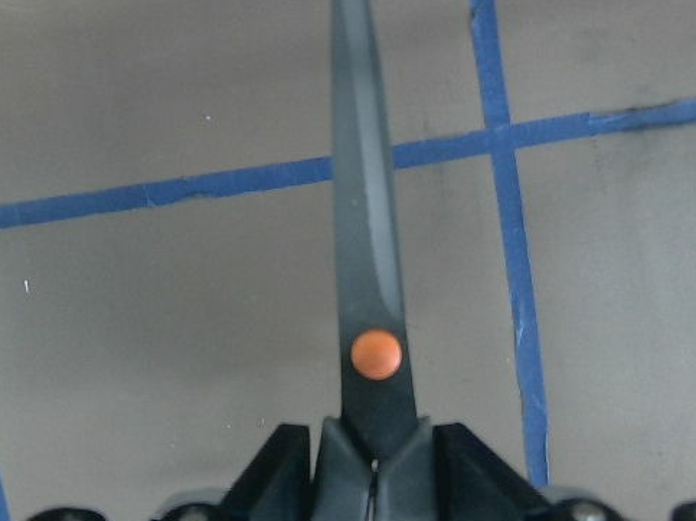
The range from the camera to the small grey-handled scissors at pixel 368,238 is 13.9 centimetres.
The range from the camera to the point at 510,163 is 27.5 centimetres.
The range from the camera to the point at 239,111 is 27.1 centimetres.
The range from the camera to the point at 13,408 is 28.4 centimetres.
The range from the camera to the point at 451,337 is 28.6 centimetres.
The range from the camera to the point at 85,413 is 28.5 centimetres.
